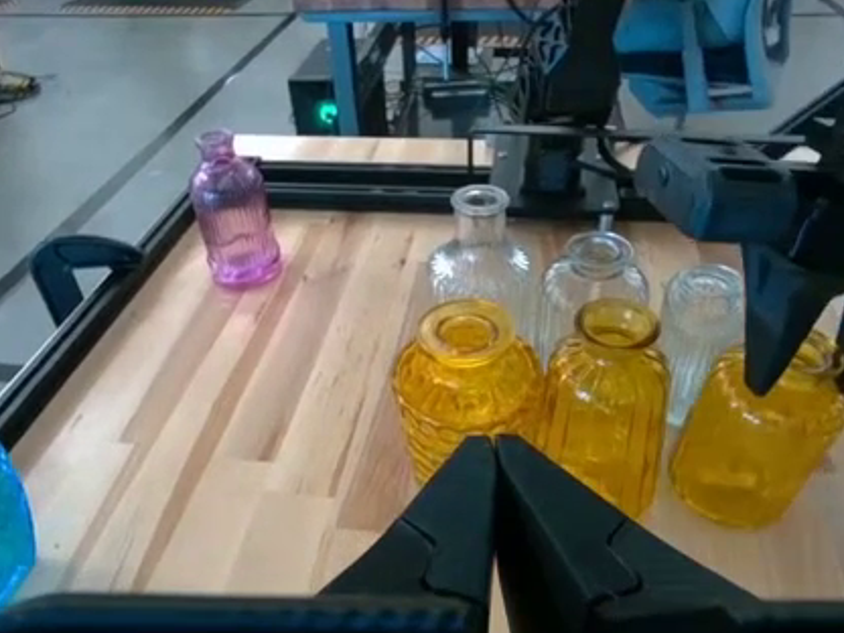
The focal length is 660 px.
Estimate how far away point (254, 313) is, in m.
0.559
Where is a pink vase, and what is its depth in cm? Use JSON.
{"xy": [228, 191], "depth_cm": 54.2}
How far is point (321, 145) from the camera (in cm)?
80.5
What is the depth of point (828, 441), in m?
0.303
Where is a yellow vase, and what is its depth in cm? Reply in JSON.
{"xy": [467, 374], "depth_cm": 29.5}
